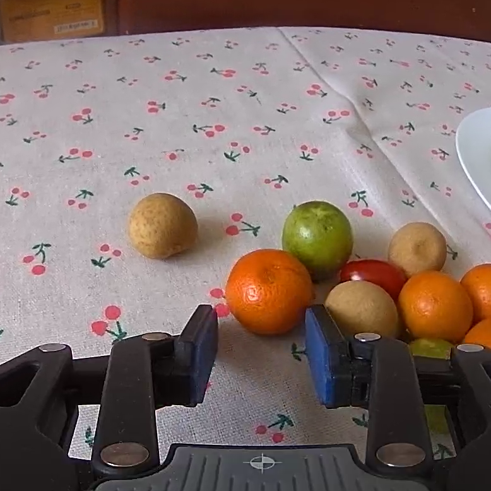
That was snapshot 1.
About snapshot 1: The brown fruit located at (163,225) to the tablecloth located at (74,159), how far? approximately 0.087 meters
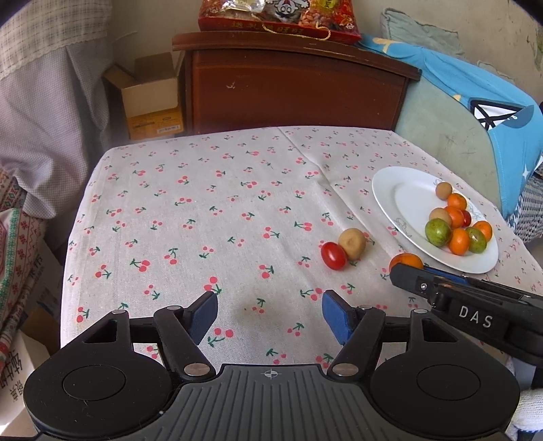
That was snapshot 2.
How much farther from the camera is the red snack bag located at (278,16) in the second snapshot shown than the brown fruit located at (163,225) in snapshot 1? 0.245 meters
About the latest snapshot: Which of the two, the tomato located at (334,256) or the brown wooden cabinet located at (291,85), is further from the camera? the brown wooden cabinet
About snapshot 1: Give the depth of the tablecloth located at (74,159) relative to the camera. approximately 0.232 meters
